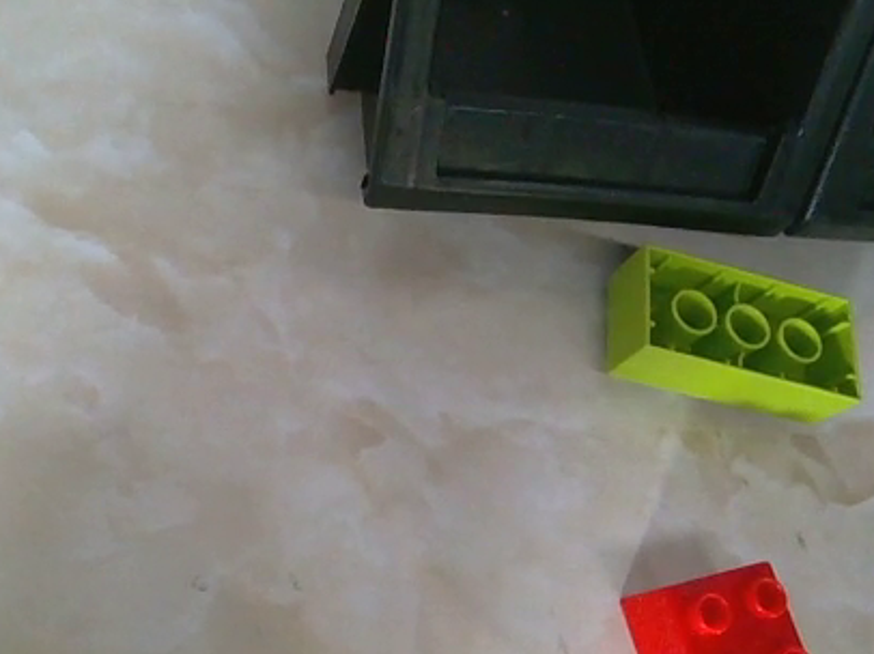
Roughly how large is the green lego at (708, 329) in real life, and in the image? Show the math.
Physical size: about 6.8 cm
Endpoints: (610, 305), (858, 367)
Size in the image = sqrt((858 - 610)^2 + (367 - 305)^2) = 256 px
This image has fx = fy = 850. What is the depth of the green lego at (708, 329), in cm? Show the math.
Depth = focal length * physical size / size in the image = 850 * 6.8 / 256 = 22.6 cm
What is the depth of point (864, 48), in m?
0.207
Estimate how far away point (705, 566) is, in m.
0.218
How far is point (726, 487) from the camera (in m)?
0.229
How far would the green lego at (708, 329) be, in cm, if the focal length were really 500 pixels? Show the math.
Depth = focal length * physical size / size in the image = 500 * 6.8 / 256 = 13.3 cm
